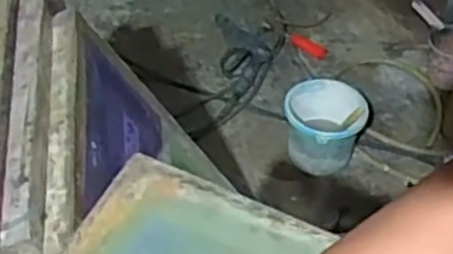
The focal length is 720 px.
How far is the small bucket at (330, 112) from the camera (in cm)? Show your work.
Edges: (324, 78), (324, 176)
Real size ≈ 22.9 cm
Apparent size = 176 - 78 = 98 px
Depth = focal length · real size / apparent size = 720 · 22.9 / 98 = 168.2 cm
